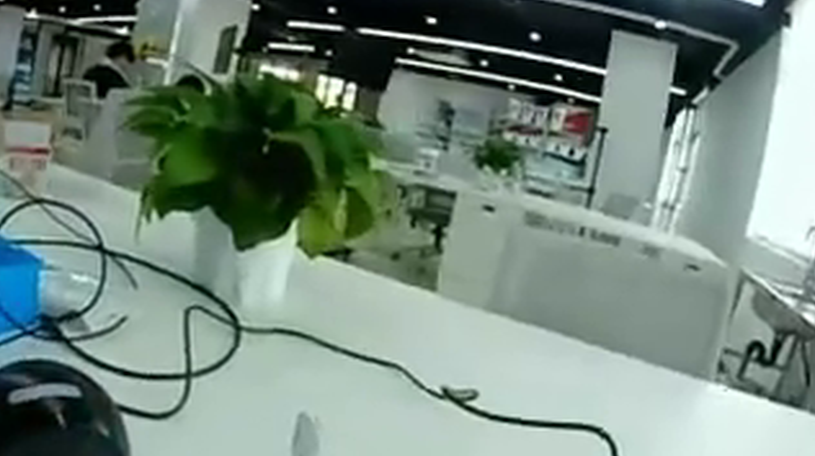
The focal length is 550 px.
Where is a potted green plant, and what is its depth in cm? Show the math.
Position in the image: (272, 173)
Edge pixels: (177, 86), (326, 248)
Size in pixels = sqrt((326 - 177)^2 + (248 - 86)^2) = 220 px
Real size: about 27.6 cm
Distance from the camera = focal length * real size / size in pixels = 550 * 27.6 / 220 = 69.0 cm
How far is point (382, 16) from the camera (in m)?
5.116
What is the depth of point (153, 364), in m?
0.530
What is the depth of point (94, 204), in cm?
107.8
